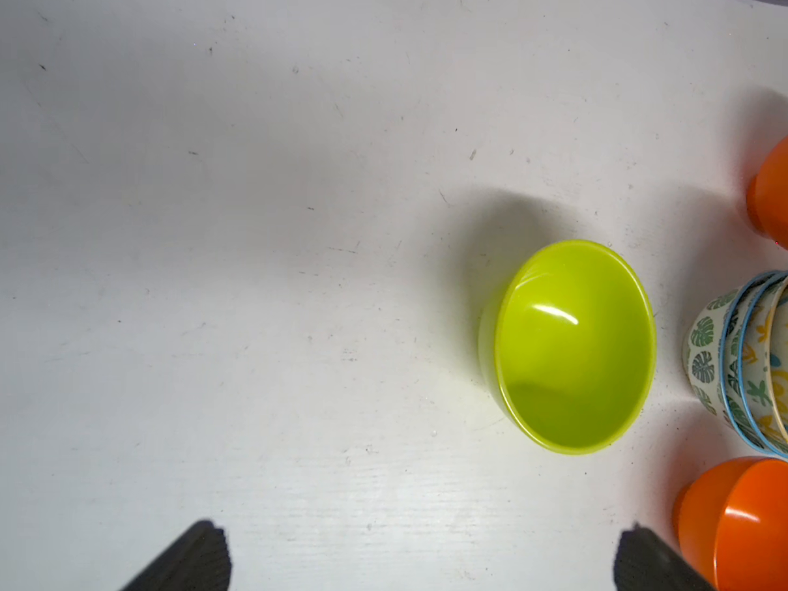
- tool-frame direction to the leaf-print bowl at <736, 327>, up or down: down
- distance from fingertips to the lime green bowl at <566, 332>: 8.5 inches
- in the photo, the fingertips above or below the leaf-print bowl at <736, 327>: below
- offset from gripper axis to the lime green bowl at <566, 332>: 3.6 inches right and 2.5 inches down
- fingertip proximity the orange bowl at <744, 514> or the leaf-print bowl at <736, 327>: the leaf-print bowl
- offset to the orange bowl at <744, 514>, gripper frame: 9.7 inches right, 8.1 inches down and 6.6 inches forward
